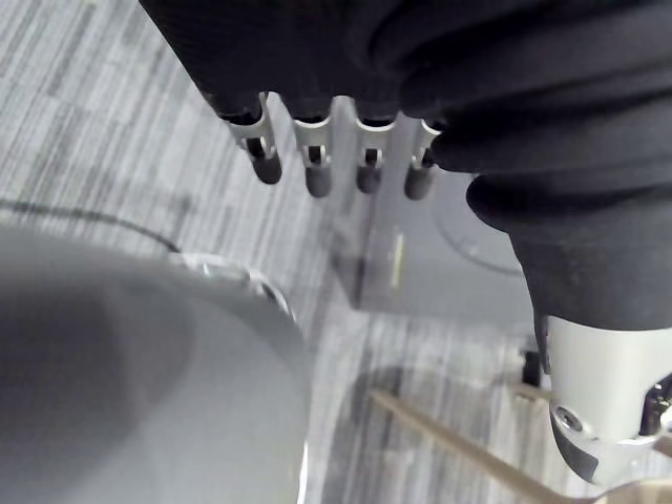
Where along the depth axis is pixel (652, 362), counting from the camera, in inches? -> Approximately 3.2in.
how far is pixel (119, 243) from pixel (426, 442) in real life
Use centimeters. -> It's about 72.6cm.
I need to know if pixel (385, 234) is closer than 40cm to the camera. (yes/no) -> No
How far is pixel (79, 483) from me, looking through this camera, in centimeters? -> It's about 8.3cm away.
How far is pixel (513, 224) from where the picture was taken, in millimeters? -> Somewhere near 64mm.
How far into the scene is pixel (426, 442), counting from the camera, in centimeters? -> The camera is 70.0cm from pixel (426, 442).
